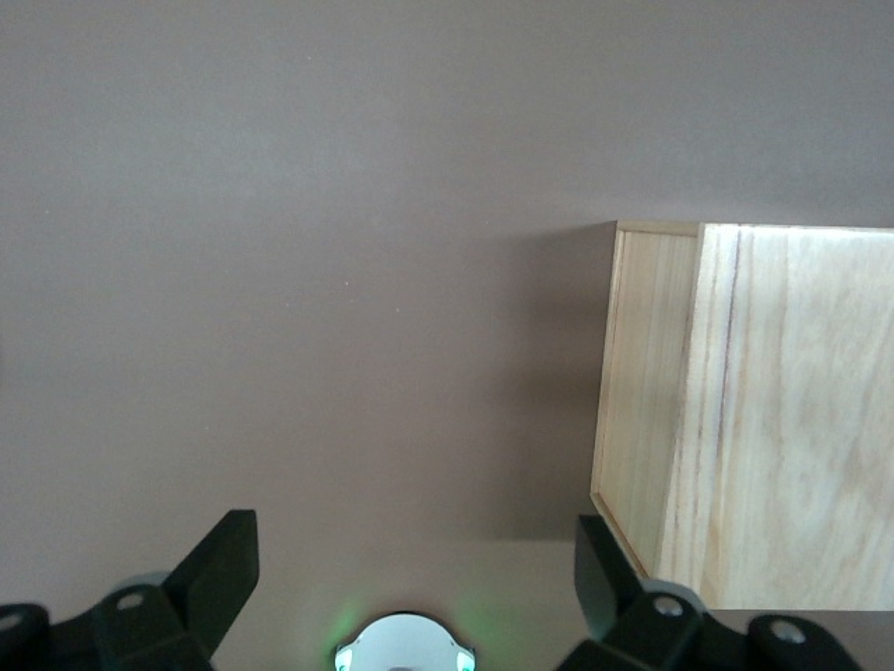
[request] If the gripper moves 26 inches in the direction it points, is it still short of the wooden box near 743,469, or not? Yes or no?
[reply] No.
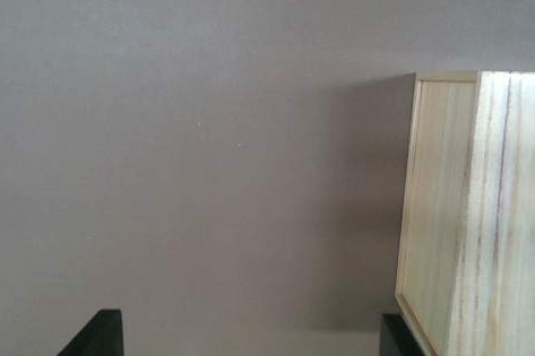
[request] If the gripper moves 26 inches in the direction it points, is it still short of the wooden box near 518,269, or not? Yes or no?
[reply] No.
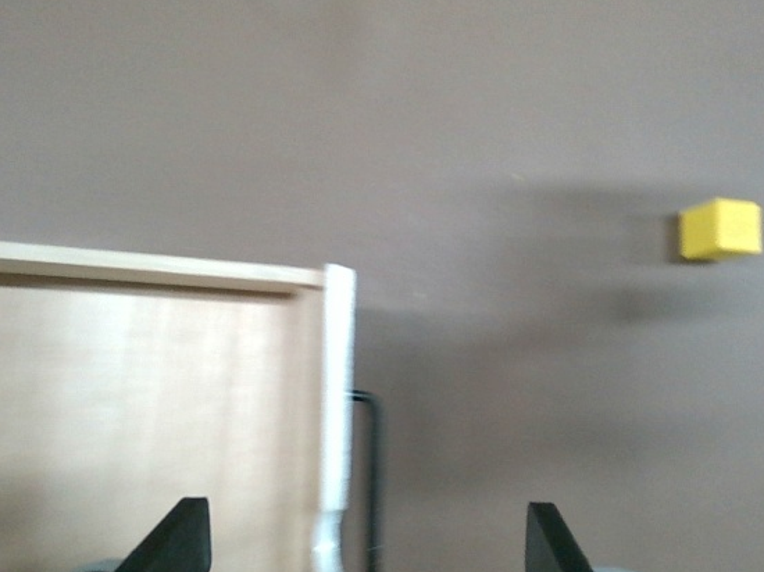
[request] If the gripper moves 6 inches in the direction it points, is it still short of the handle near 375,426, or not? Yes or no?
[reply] Yes.
